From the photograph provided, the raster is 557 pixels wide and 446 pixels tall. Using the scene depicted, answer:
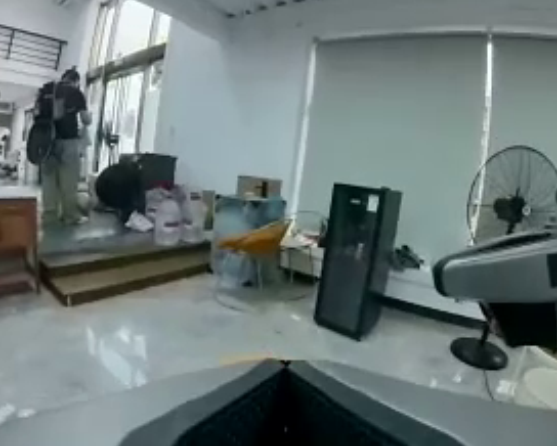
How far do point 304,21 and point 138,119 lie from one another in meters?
3.415

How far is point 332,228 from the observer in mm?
2130

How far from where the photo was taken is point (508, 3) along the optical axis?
5.968 feet

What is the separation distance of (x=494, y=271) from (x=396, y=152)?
9.005 feet

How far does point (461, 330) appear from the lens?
2243 millimetres

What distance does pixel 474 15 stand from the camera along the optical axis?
2.013 m

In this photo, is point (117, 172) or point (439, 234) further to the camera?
point (117, 172)

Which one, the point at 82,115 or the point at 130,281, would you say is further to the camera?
the point at 82,115

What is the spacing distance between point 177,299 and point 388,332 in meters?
1.655

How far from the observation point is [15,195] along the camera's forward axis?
5.813 feet

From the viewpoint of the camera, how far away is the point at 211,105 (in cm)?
359.3

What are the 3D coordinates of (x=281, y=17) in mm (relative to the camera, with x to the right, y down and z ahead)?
(27, -2228, 2931)

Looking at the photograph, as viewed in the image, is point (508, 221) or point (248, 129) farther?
point (248, 129)

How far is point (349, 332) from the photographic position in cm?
211.0

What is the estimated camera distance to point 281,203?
3.006 m

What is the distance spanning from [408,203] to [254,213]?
1.385 meters

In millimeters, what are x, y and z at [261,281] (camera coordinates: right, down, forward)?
(-163, 550, 2876)

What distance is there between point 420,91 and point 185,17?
2.484 m

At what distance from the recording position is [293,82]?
3.001 metres

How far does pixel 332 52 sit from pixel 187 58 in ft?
6.790

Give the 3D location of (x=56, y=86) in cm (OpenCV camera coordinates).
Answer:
(-229.1, -136.2, 259.6)

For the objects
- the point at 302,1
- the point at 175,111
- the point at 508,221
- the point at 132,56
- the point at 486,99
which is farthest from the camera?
the point at 132,56

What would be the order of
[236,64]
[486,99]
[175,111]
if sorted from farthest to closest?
[175,111] > [236,64] > [486,99]
